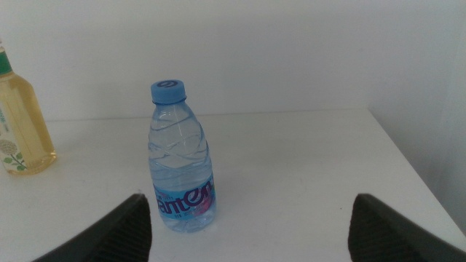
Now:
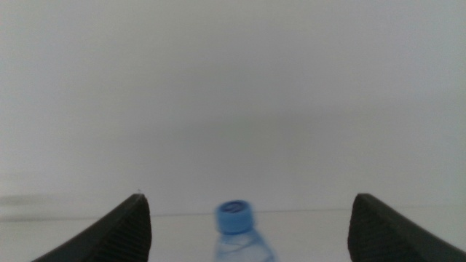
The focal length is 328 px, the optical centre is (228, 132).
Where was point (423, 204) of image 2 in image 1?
[329, 110]
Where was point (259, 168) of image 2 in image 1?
[193, 75]
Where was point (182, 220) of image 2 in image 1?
[118, 123]
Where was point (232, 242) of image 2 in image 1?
[166, 112]
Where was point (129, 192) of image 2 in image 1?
[62, 96]
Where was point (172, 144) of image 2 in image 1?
[107, 47]
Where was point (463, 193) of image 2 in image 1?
[361, 101]
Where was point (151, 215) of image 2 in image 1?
[87, 118]
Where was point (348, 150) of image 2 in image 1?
[273, 60]
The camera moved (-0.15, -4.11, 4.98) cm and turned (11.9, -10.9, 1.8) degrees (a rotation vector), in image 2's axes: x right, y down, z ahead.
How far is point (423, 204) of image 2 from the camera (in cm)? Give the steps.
In image 1: (329, 110)
Lens distortion: small
Without the rotation = (329, 110) rotated by (-11.9, 10.9, -1.8) degrees = (404, 175)
Parallax in y = 175 - 204 = -29 px
Pixels from centre = 175 - 132 = 43 px
Depth = (focal length * move down - pixels from centre * move ahead) / parallax = (328 * (-4.11) - 43 * 4.98) / (-29) = (-1348.08 - 214.14) / (-29) = -1562.22 / (-29) = 53.9 cm
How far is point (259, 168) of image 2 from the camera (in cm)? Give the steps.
In image 1: (193, 75)
Lens distortion: small
Without the rotation = (193, 75) rotated by (-11.9, 10.9, -1.8) degrees = (255, 144)
Parallax in y = 144 - 168 = -24 px
Pixels from centre = 144 - 132 = 12 px
Depth = (focal length * move down - pixels from centre * move ahead) / parallax = (328 * (-4.11) - 12 * 4.98) / (-24) = (-1348.08 - 59.76) / (-24) = -1407.84 / (-24) = 58.7 cm
